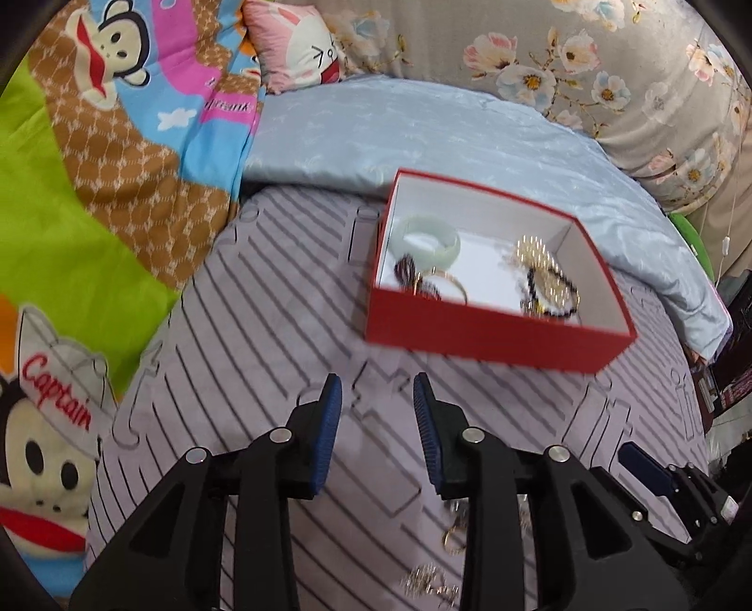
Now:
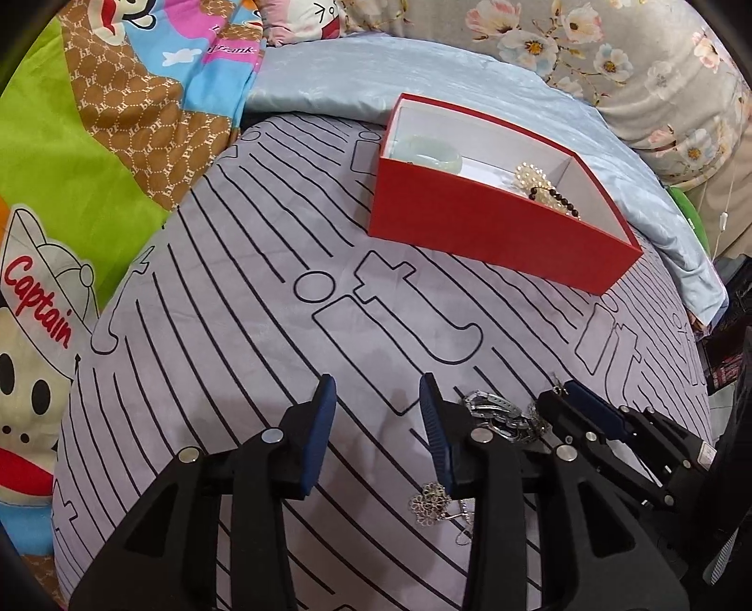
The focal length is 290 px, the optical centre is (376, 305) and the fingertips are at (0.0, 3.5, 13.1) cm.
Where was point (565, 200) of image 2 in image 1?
[563, 277]
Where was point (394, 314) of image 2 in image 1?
[388, 429]
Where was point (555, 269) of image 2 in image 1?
[549, 360]
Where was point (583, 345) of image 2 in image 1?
[570, 433]
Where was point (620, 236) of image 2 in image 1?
[617, 324]
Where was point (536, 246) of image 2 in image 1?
[528, 348]
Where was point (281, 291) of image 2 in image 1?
[285, 407]
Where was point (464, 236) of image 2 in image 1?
[458, 341]
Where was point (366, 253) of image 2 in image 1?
[363, 364]
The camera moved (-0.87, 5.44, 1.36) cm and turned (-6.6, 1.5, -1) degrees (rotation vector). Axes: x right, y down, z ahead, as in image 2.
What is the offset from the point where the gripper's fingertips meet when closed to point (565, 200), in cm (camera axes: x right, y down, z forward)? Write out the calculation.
Match in image 1: (563, 277)
Lens distortion: too large to triangulate
Depth ~ 24.0 cm
Right of the camera ~ 19.7 cm
Down from the camera ~ -10.9 cm
Offset = (right, down, depth) - fingertips = (19.7, -10.9, 24.0) - (0.0, 3.5, 13.1) = (19.7, -14.4, 10.9) cm
Between the fingers? no
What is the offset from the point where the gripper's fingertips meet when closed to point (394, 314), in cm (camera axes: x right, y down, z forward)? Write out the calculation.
Match in image 1: (388, 429)
Lens distortion: too large to triangulate
Depth ~ 17.6 cm
Right of the camera = (x - centre x) * depth / focal length = (394 - 376) * 17.6 / 290 = 1.1 cm
Down from the camera = (y - centre y) * depth / focal length = (314 - 305) * 17.6 / 290 = 0.5 cm
Offset = (right, down, depth) - fingertips = (1.1, 0.5, 17.6) - (0.0, 3.5, 13.1) = (1.1, -3.0, 4.5) cm
Between the fingers? no
